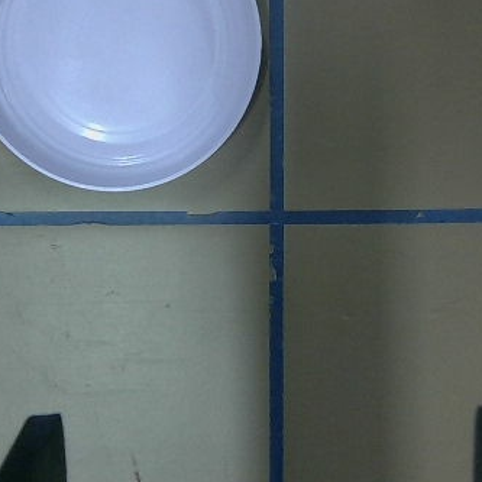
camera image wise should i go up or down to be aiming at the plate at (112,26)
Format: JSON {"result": "up"}
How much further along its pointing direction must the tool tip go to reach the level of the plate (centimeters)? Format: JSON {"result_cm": 32.3}
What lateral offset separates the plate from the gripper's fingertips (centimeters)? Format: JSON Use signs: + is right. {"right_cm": -8.6}
